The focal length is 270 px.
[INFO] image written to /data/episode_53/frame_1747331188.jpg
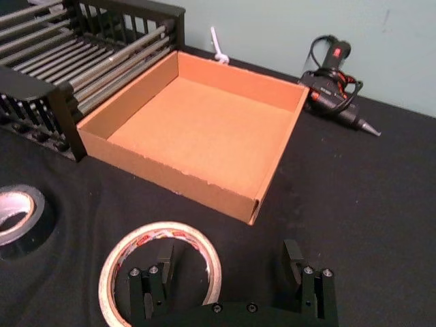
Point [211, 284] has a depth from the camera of 8.1 inches.
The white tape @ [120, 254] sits 8.5 inches from the camera.
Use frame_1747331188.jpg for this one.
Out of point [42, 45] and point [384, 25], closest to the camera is point [384, 25].
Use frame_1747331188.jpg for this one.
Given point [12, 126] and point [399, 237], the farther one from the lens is point [12, 126].
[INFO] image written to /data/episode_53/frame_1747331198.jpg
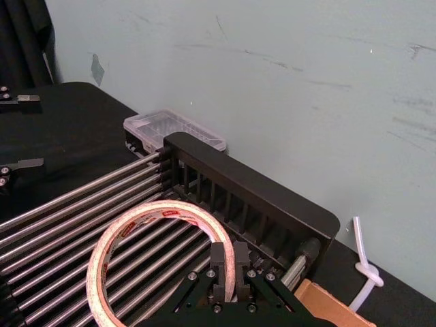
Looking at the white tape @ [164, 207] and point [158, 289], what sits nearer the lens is the white tape @ [164, 207].
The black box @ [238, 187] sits 10.6 inches from the camera.
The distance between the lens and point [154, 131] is 16.4 inches.
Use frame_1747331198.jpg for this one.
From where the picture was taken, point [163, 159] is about 12.9 inches away.
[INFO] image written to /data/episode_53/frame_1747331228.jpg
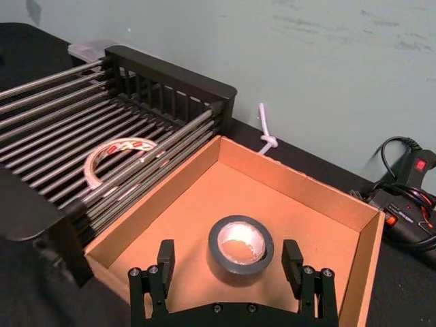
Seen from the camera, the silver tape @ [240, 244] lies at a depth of 10.6 inches.
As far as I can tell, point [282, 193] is 12.8 inches from the camera.
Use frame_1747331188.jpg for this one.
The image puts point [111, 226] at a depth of 9.5 inches.
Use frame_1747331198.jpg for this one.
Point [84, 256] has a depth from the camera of 10.8 inches.
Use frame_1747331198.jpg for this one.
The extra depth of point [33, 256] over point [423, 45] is 1.4 inches.
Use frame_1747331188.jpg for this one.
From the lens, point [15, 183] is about 10.5 inches away.
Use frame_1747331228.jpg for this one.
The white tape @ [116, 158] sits 12.9 inches from the camera.
